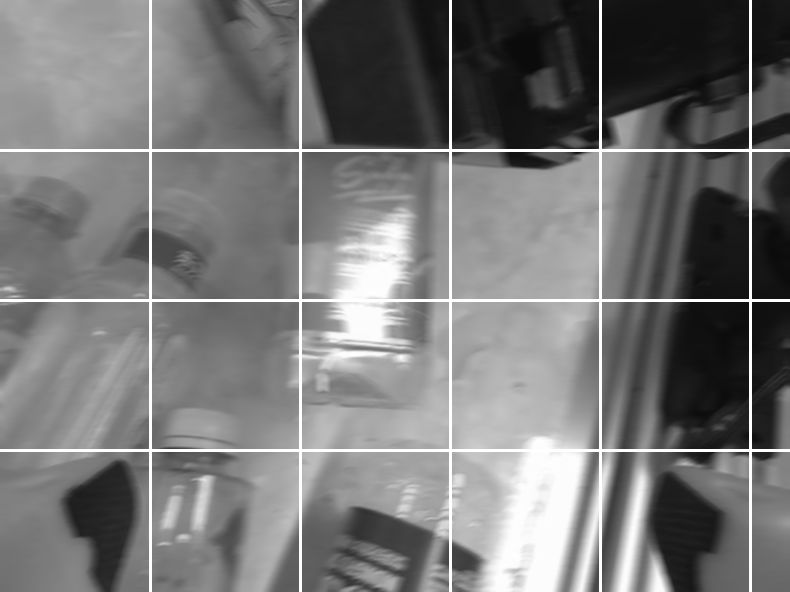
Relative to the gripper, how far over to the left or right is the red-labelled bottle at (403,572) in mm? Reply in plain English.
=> Around 5 mm right.
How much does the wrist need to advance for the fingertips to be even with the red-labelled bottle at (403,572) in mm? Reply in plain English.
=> Roughly 63 mm ahead of the tips.
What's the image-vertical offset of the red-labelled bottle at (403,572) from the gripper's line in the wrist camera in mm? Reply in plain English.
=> 109 mm down relative to the gripper axis.
